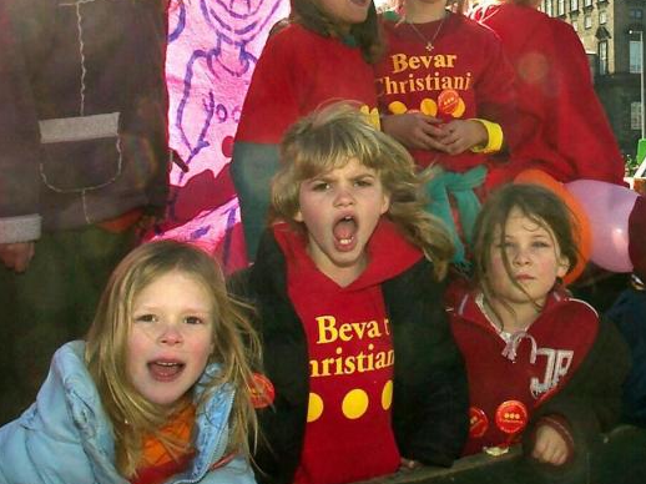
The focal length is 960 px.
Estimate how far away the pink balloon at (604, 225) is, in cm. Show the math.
Endpoints: (604, 181), (604, 270)
Physical size ≈ 25.6 cm
Size in pixels = 270 - 181 = 89 px
Depth = focal length * physical size / size in pixels = 960 * 25.6 / 89 = 276.1 cm
